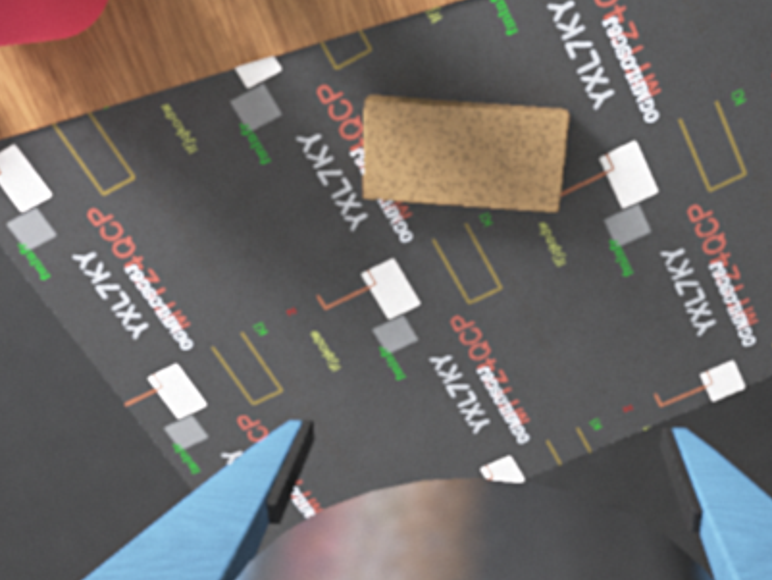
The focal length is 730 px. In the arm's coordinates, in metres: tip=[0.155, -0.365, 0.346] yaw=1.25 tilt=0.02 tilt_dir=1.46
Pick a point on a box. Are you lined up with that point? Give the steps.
Box: pixel (464, 153)
Where the gripper would land: (490, 149)
Gap right in the image ~ -0.015 m
Gap up in the image ~ -0.003 m
Image right, in the arm's axes = (cos(yaw), sin(yaw)) = (cos(1.25), sin(1.25)) = (0.315, 0.949)
Image up, in the arm's axes = (-sin(yaw), cos(yaw)) = (-0.949, 0.315)
Move = gap right * image right + gap up * image up = -0.015 * (0.315, 0.949) + (-0.003) * (-0.949, 0.315) = (-0.002, -0.015) m
New position = tip + move = (0.155, -0.365) + (-0.002, -0.015) = (0.153, -0.380) m
Length of the move = sqrt((-0.002)**2 + (-0.015)**2) = 0.015 m
Lined up (within 0.02 m)? 0.015 < 0.02, so yes
